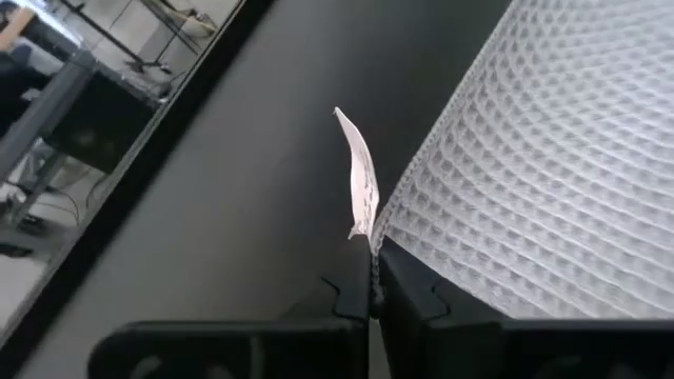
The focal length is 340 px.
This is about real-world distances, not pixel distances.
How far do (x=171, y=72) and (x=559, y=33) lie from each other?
114.33 inches

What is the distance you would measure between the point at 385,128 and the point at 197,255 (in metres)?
0.176

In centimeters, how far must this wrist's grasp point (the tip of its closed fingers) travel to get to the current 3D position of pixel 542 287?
8.2

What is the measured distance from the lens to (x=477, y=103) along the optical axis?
0.175 m

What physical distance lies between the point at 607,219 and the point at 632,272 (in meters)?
0.023

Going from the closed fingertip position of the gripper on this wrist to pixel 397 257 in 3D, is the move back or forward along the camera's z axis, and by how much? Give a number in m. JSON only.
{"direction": "back", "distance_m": 0.023}

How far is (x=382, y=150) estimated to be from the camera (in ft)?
0.748

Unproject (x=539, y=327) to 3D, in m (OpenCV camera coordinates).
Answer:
(0.021, 0.014, 0.035)

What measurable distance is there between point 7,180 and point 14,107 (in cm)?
45.7

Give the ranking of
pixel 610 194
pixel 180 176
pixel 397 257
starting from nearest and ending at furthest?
pixel 397 257 < pixel 610 194 < pixel 180 176

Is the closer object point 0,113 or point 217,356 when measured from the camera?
point 217,356

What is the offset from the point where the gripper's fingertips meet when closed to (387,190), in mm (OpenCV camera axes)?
(19, -21, 102)

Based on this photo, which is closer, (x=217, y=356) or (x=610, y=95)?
(x=217, y=356)

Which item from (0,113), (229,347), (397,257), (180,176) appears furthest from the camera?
(0,113)

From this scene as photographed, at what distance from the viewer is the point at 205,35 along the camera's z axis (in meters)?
2.606

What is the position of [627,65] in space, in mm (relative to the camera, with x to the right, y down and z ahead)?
(148, -65, 173)

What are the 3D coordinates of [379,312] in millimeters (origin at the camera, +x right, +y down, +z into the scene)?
(11, 32, 92)

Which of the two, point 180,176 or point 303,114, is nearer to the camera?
point 303,114

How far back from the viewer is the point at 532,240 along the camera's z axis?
147mm

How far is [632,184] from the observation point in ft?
0.489

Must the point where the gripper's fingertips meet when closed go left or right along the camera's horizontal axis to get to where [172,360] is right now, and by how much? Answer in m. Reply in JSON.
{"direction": "left", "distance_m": 0.028}

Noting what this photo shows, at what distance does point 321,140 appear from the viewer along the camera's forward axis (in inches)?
10.24

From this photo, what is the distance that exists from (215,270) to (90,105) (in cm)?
225.5

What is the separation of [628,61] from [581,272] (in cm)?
11.7

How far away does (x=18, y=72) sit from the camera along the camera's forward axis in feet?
6.882

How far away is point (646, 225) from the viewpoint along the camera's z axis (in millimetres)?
141

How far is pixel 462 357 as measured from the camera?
0.150 ft
